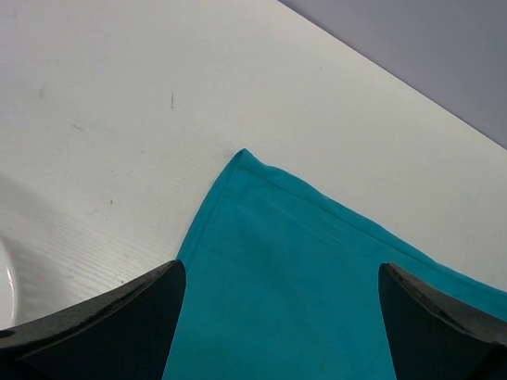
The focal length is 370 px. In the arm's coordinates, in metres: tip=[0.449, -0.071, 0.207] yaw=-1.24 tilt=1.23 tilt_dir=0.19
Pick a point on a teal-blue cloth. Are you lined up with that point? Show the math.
Teal-blue cloth: at (281, 361)
Spot straight below the gripper: (211, 308)
Gap right in the image ≈ 0.065 m
Gap up in the image ≈ -0.042 m
Image right, in the arm's axes = (cos(yaw), sin(yaw)) = (cos(-1.24), sin(-1.24)) = (0.325, -0.946)
Image up, in the arm's axes = (-sin(yaw), cos(yaw)) = (0.946, 0.325)
Move = gap right × image right + gap up × image up = 0.065 × (0.325, -0.946) + (-0.042) × (0.946, 0.325) = (-0.019, -0.075) m
New position = tip + move = (0.449, -0.071) + (-0.019, -0.075) = (0.430, -0.146) m
Distance to move = √((-0.019)² + (-0.075)²) = 0.077 m
Lined up (within 0.02 m)? 0.077 ≥ 0.02, so no
